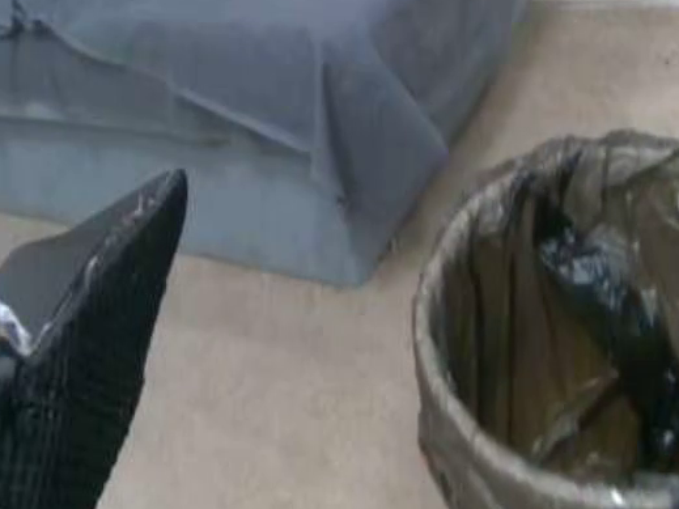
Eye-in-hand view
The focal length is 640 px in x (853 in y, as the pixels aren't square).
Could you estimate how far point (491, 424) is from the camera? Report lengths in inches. about 20.5 inches
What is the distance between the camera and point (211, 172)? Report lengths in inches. about 35.3 inches
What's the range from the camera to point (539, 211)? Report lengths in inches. about 19.3 inches
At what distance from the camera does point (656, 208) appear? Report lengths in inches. about 18.2 inches
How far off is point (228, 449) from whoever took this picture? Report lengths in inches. about 29.5 inches
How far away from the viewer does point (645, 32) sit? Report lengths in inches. about 45.2 inches
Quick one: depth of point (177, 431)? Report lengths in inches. about 31.0 inches
